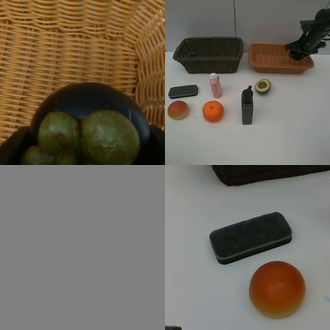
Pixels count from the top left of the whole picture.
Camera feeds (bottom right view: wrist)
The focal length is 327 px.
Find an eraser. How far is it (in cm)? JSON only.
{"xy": [250, 237], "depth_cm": 41.9}
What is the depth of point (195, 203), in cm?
48.3
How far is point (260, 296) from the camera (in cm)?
34.2
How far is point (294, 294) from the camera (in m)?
0.343
